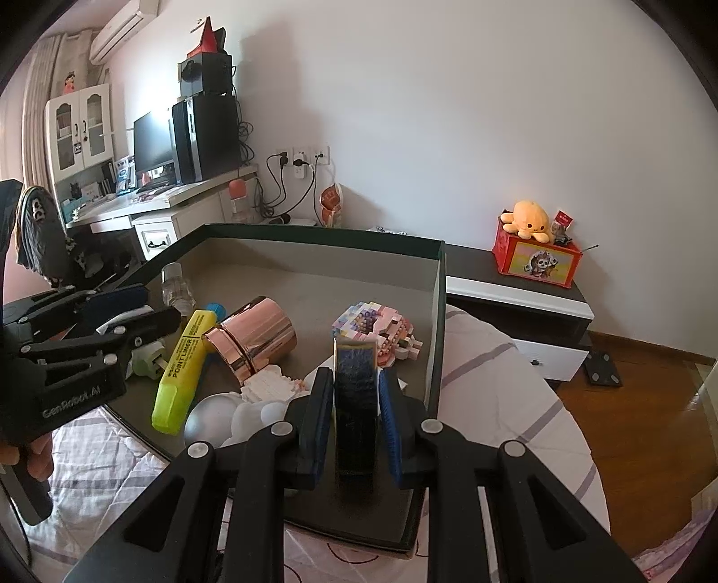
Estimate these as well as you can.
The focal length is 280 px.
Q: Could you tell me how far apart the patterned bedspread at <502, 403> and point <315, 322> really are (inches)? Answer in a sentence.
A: A straight line from the patterned bedspread at <502, 403> to point <315, 322> would be 6.4 in long.
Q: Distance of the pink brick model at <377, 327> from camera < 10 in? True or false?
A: True
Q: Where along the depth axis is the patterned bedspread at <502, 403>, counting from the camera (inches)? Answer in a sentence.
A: Seen from the camera, the patterned bedspread at <502, 403> lies at a depth of 6.3 in.
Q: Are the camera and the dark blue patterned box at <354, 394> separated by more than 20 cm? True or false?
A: False
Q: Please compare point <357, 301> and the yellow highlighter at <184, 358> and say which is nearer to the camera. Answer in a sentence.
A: Of point <357, 301> and the yellow highlighter at <184, 358>, the shallower in depth is the yellow highlighter at <184, 358>.
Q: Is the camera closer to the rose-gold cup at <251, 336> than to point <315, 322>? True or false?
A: True
